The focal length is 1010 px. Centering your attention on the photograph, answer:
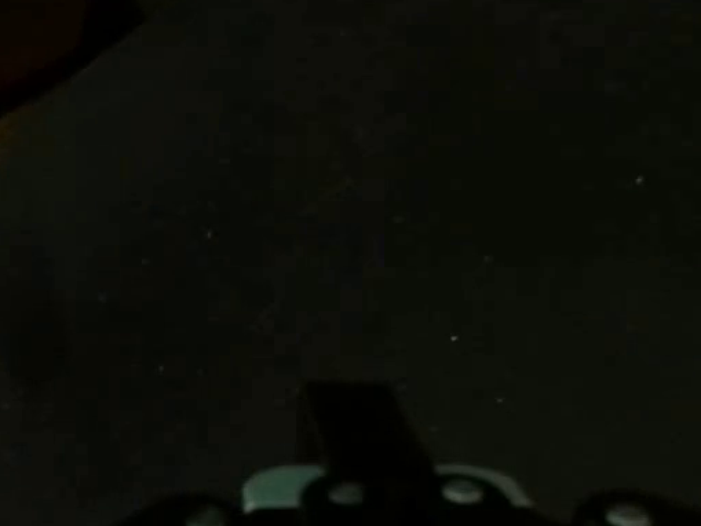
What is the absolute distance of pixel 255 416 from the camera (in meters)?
0.275

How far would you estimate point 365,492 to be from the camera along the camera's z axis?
0.430 ft

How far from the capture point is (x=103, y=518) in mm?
262

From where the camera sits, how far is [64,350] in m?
0.260

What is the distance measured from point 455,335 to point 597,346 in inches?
1.68

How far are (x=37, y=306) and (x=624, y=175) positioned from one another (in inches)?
6.71

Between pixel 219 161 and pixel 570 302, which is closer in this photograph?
pixel 219 161

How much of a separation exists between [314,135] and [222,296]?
0.051 metres

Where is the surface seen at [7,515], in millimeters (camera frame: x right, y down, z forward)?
(-90, 67, 254)

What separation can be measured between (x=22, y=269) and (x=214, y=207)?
0.054 meters

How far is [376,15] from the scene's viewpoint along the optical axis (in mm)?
289

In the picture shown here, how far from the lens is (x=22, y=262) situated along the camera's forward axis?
258 mm

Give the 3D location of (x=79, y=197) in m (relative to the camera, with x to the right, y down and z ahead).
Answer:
(-0.072, -0.018, 0.263)

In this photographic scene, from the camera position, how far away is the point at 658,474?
1.019 ft

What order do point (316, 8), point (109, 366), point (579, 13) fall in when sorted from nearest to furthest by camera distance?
point (109, 366)
point (316, 8)
point (579, 13)

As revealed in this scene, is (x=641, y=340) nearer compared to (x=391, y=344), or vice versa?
(x=391, y=344)

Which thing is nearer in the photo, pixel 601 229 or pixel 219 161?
pixel 219 161

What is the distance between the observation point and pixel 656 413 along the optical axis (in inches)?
12.24

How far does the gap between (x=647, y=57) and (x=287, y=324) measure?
0.130 meters

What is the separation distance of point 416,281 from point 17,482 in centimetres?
12.3

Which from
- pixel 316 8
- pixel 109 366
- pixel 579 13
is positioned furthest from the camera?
pixel 579 13

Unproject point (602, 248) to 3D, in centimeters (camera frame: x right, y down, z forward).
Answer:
(7.0, -0.4, 30.7)

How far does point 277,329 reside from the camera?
0.278 m
